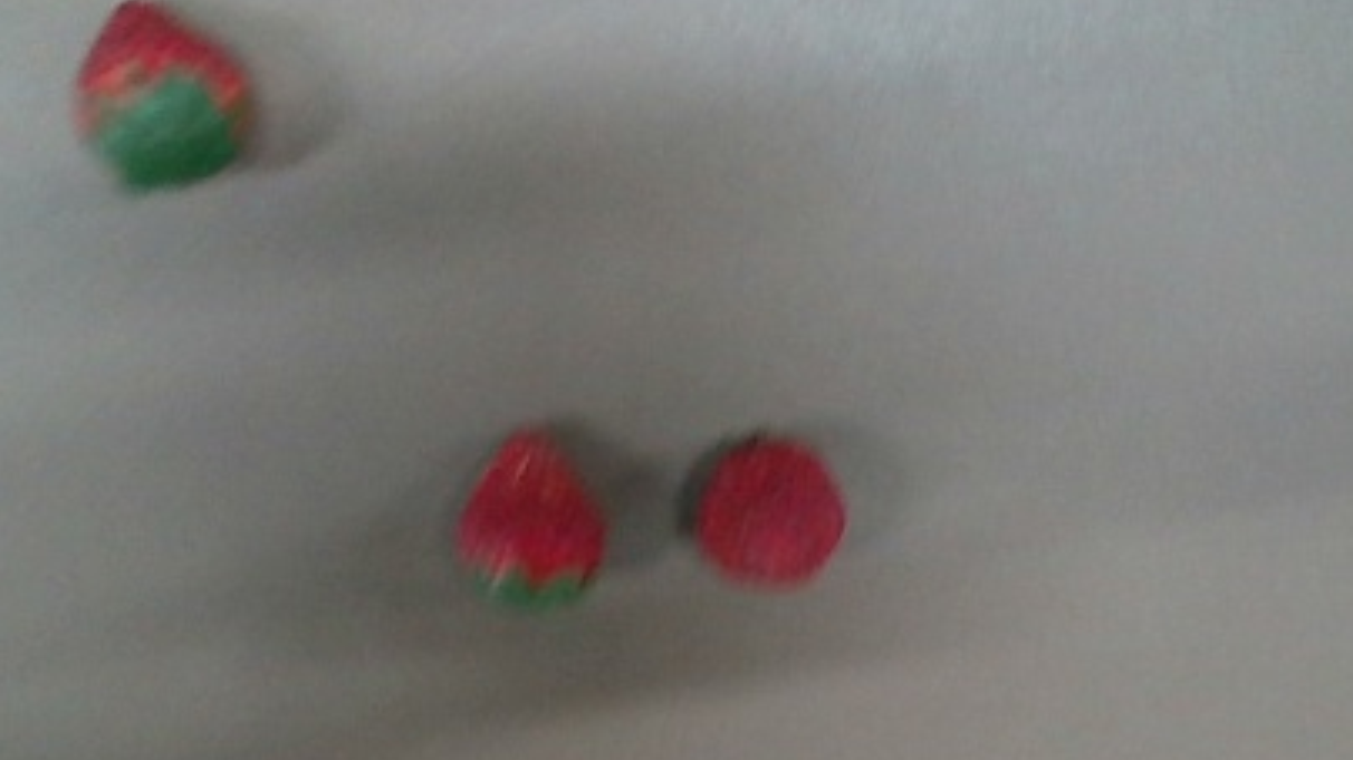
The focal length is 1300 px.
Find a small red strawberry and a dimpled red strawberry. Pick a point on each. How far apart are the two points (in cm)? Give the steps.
Small red strawberry: pixel (530, 523), depth ≈ 27.3 cm
Dimpled red strawberry: pixel (165, 95), depth ≈ 24.8 cm
Gap in the image plane ≈ 10.7 cm
Depth gap = 27.3 − 24.8 = 2.5 cm
Straight-line distance = √(gap in the image plane² + depth gap²) = √(10.7² + 2.5²) = 11.0 cm
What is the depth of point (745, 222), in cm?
27.6
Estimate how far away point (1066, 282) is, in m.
0.279
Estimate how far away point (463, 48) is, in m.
0.266
